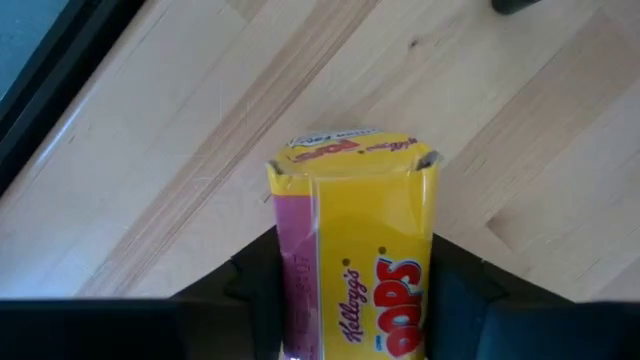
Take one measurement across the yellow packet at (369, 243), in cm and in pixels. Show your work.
Real size ≈ 3.6 cm
Endpoints: (280, 245), (430, 243)
Apparent size = √((430 − 280)² + (245 − 243)²) = 150 px
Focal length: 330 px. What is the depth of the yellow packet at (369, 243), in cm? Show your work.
Distance = focal length × real size / apparent size = 330 × 3.6 / 150 = 7.9 cm
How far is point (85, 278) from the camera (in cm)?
21.1
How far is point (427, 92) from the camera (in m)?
0.190
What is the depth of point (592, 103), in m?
0.193
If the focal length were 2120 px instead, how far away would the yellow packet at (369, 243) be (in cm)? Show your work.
Distance = focal length × real size / apparent size = 2120 × 3.6 / 150 = 50.9 cm
